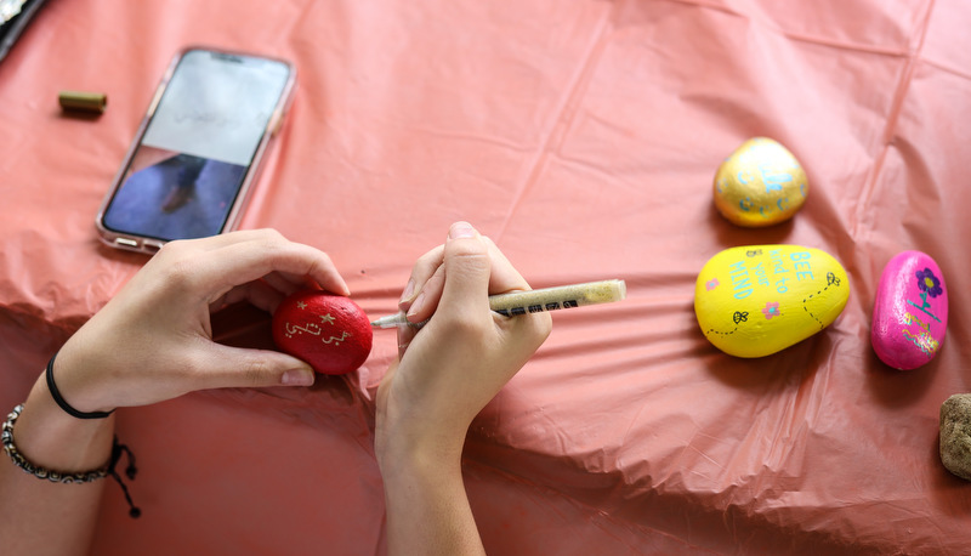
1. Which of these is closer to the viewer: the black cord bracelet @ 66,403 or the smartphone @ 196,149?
Should be the black cord bracelet.
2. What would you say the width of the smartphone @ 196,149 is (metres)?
It measures about 0.080 metres.
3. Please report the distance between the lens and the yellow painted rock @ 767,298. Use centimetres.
55.9 centimetres, roughly.
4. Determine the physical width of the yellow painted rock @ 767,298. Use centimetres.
roughly 5.8 centimetres
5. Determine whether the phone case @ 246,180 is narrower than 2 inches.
No.
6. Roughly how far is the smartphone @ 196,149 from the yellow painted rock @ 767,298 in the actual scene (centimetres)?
Best guess: 35.9 centimetres.
